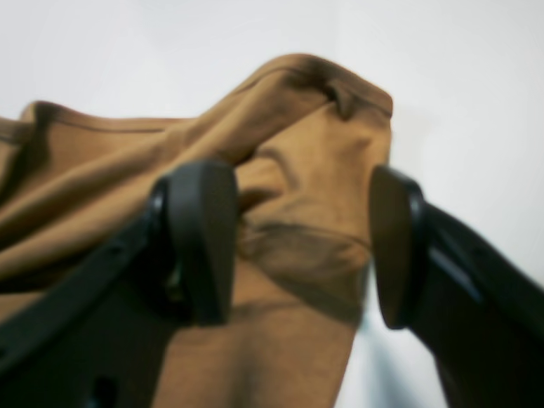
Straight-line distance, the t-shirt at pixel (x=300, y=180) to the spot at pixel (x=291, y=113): 4 cm.
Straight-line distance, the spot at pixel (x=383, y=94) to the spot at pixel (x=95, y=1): 23 cm.
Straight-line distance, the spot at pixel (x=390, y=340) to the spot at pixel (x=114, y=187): 14 cm.
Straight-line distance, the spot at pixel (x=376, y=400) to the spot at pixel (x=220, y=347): 6 cm.
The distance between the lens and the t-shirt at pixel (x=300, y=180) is 16 cm.
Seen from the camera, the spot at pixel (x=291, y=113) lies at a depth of 18 cm.
